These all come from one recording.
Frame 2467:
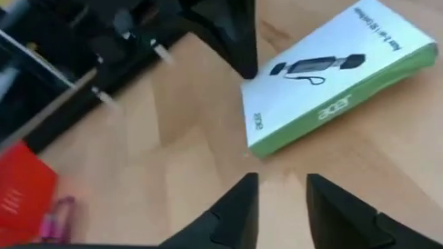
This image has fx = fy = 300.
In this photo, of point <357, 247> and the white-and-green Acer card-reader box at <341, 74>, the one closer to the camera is point <357, 247>.
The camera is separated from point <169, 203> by 0.231 meters.
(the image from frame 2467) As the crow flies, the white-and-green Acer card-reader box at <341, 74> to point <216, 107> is 0.123 meters.
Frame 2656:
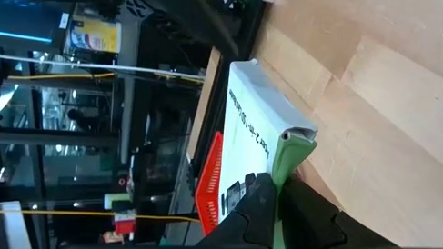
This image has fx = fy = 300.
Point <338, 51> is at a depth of 0.286 meters.
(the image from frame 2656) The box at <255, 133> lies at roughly 0.113 meters from the camera.
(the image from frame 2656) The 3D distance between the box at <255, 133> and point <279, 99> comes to 0.016 meters.
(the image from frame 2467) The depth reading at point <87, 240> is 0.266 meters.
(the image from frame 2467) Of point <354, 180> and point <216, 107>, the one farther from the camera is point <216, 107>.
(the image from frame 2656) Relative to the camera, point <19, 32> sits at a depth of 0.636 meters.
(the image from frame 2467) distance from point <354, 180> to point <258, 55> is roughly 0.168 meters
